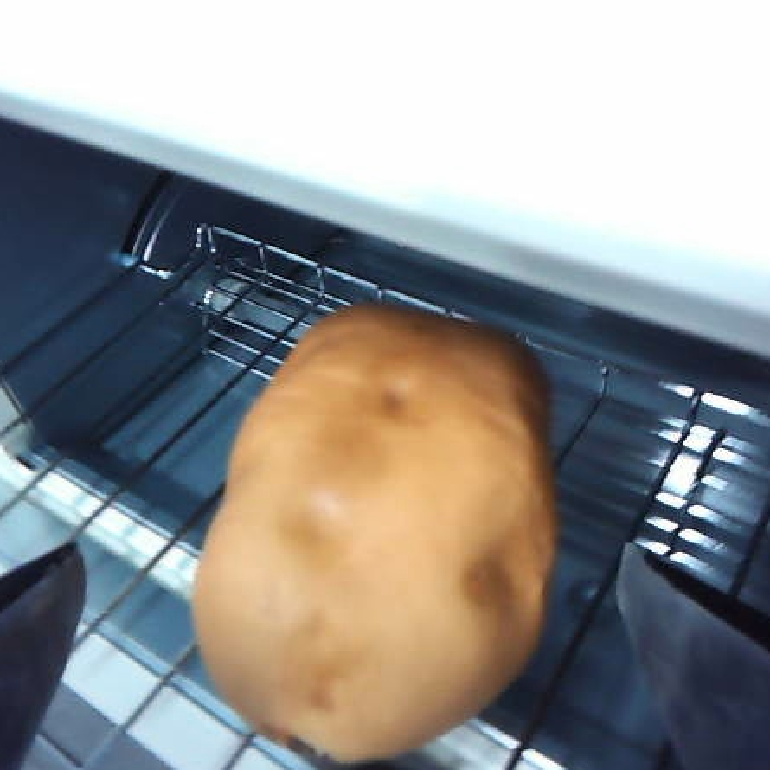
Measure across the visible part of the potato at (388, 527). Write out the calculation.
True size ≈ 7.9 cm
Edge pixels: (324, 754), (448, 321)
Size in pixels = √((448 - 324)² + (754 - 321)²) = 450 px
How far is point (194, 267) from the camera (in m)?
0.281
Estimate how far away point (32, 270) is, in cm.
24.0
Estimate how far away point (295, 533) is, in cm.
12.2
